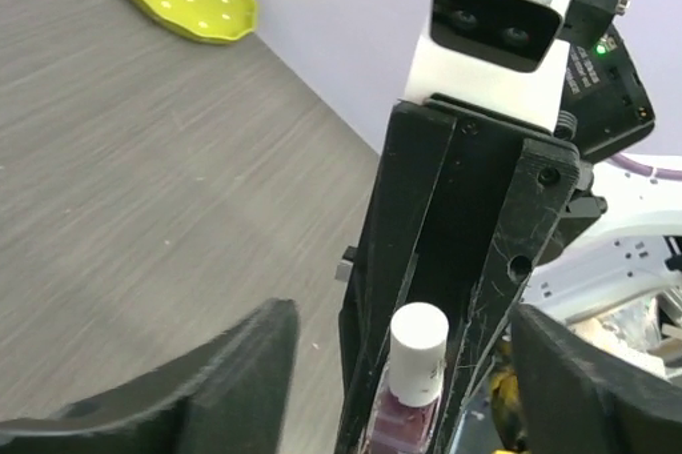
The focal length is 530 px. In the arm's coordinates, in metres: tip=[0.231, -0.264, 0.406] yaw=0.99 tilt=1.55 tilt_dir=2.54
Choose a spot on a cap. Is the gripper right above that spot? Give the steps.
Cap: at (418, 352)
Where the gripper would land: (401, 305)
Gap right in the picture ≈ 0.002 m
Gap up in the picture ≈ -0.016 m
Picture right, in the arm's axes = (cos(yaw), sin(yaw)) = (cos(0.99), sin(0.99)) = (0.549, 0.836)
Picture up, in the arm's axes = (-sin(yaw), cos(yaw)) = (-0.836, 0.549)
Move = gap right * picture right + gap up * picture up = 0.002 * (0.549, 0.836) + (-0.016) * (-0.836, 0.549) = (0.014, -0.007) m
New position = tip + move = (0.231, -0.264) + (0.014, -0.007) = (0.245, -0.271) m
Length of the move = sqrt(0.014^2 + (-0.007)^2) = 0.016 m
Lined up (within 0.02 m)? 0.016 < 0.02, so yes
